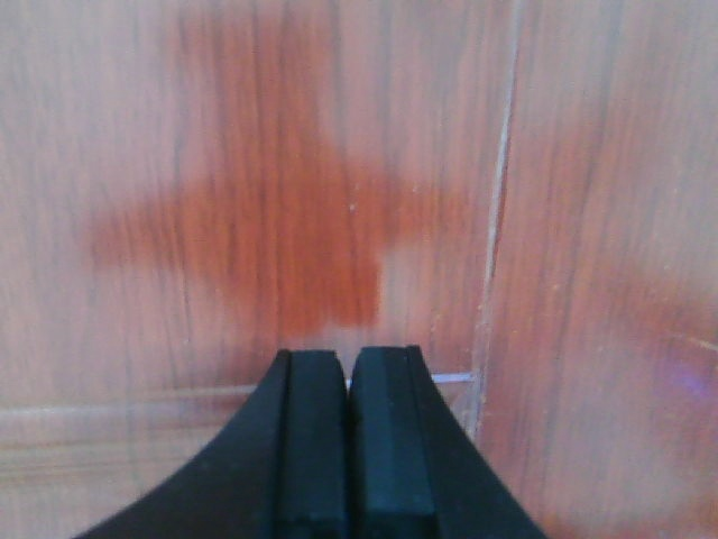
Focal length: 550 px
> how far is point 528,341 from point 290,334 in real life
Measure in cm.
6.7cm.
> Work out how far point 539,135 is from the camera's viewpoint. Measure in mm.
136mm.
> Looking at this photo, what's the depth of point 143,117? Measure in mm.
124mm.
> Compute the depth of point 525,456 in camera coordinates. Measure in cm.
16.9cm.
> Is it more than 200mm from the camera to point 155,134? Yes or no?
No.
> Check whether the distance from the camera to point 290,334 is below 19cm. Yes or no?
Yes.
